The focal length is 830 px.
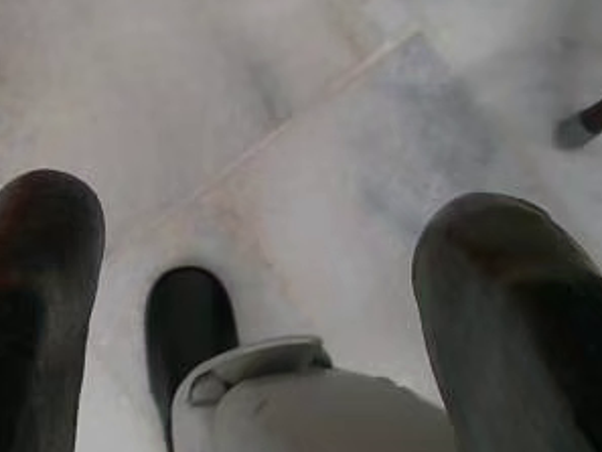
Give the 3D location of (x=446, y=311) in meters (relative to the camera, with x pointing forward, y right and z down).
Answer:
(0.098, 0.016, 0.010)

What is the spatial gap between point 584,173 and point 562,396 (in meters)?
0.674

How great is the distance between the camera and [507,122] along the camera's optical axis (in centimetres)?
69.9

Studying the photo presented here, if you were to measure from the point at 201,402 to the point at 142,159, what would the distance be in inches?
13.49

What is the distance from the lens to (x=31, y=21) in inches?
24.97

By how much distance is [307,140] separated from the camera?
2.199 feet

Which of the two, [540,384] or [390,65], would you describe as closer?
[540,384]

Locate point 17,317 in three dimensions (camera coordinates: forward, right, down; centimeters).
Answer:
(6.9, -2.4, 0.8)

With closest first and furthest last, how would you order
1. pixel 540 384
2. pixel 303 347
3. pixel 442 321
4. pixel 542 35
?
pixel 540 384
pixel 442 321
pixel 303 347
pixel 542 35

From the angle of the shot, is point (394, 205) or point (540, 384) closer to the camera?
point (540, 384)

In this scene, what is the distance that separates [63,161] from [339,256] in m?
0.232

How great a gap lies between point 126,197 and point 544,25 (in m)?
0.371

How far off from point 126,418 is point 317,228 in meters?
0.212

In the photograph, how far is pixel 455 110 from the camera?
2.267ft

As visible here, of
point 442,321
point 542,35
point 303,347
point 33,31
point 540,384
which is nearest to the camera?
point 540,384

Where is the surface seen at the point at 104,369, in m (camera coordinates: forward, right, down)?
(0.641, -0.155, 0.113)

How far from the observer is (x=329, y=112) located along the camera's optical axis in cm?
67.4

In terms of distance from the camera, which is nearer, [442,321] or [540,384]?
[540,384]

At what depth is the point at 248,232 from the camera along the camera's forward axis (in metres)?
0.661

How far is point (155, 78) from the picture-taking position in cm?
65.0

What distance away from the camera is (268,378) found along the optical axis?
307 millimetres

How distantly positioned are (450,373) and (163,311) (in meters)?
0.545

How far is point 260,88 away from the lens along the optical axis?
2.180 ft
